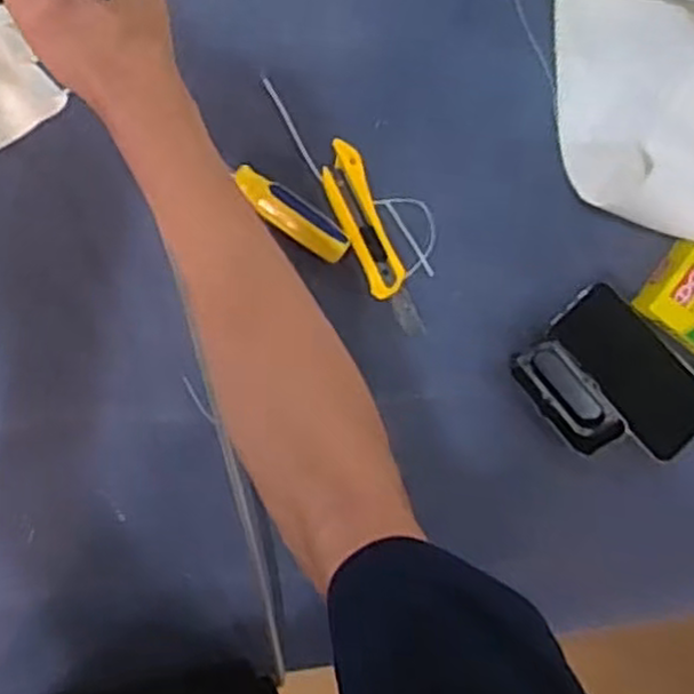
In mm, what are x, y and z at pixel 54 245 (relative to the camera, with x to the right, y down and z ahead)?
(-244, -84, 670)

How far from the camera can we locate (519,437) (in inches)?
30.25

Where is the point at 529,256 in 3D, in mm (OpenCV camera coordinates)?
(157, -80, 743)

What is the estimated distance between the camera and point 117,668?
0.703 metres

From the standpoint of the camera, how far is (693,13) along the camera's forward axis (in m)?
0.750

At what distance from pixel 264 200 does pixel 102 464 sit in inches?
10.35

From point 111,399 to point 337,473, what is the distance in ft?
1.144

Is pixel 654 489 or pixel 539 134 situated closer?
pixel 539 134

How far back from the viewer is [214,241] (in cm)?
39.8

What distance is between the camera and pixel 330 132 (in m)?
0.707

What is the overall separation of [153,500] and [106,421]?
78 millimetres

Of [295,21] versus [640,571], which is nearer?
[295,21]

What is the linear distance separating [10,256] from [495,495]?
47.6 cm

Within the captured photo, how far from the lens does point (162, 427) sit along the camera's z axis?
2.321ft

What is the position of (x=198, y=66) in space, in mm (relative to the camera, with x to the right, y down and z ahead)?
(-124, -235, 676)

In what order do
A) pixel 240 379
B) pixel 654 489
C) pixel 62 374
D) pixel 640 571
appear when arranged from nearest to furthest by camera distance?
pixel 240 379, pixel 62 374, pixel 654 489, pixel 640 571

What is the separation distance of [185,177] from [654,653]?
1716mm

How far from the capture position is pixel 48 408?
690 millimetres

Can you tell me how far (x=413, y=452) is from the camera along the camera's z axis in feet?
2.496

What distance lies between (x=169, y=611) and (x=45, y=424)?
0.618 feet

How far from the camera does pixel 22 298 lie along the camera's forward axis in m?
0.674

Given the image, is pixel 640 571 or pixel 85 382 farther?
pixel 640 571

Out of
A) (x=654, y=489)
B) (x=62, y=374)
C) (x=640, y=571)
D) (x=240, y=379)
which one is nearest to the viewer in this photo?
(x=240, y=379)
